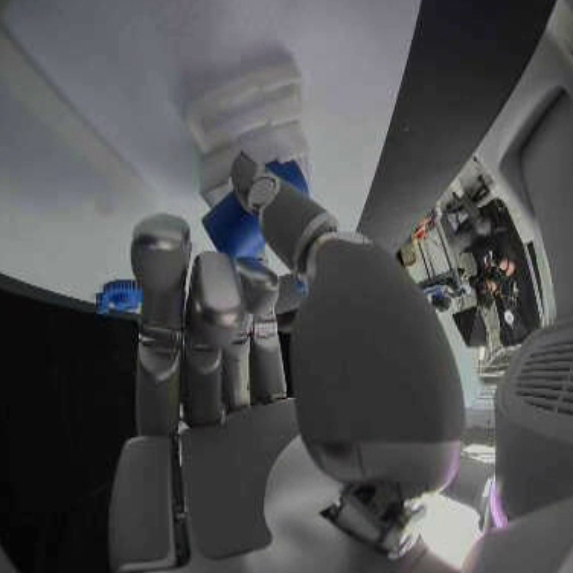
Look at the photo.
Question: In this picture, how far from the camera is pixel x=460, y=189, in cm? Format: JSON
Answer: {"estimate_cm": 157.9}

Question: Need the farther of pixel x=308, y=139 and pixel x=144, y=133 from the camera. Format: JSON
Answer: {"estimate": "pixel x=308, y=139"}

Question: Would you say pixel x=465, y=317 is behind pixel x=275, y=107, depth-wise, from the camera's view? Format: JSON
Answer: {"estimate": true}

Question: Hey, which is nearer the camera, pixel x=351, y=145 or pixel x=179, y=113? Format: JSON
Answer: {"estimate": "pixel x=179, y=113"}

Question: Measure how far pixel x=465, y=317 and pixel x=460, y=189 are from each other. (Unit: cm) Format: JSON
Answer: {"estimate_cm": 143.3}

